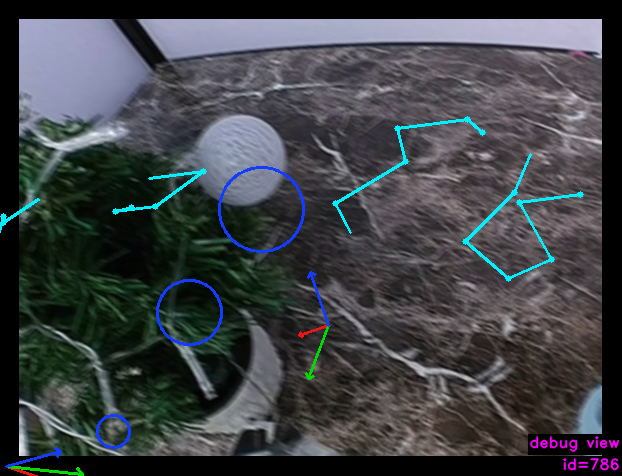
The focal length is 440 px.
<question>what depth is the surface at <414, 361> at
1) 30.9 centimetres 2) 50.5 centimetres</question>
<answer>1</answer>
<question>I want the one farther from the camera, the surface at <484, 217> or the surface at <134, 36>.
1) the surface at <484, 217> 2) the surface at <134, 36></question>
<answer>2</answer>
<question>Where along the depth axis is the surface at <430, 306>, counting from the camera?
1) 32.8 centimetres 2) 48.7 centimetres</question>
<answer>1</answer>
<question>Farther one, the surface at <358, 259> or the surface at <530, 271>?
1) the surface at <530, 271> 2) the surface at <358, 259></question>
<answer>2</answer>
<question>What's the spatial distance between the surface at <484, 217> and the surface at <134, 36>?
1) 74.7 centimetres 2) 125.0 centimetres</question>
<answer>1</answer>
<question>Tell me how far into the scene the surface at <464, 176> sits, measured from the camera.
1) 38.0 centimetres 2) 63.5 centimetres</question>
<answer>1</answer>
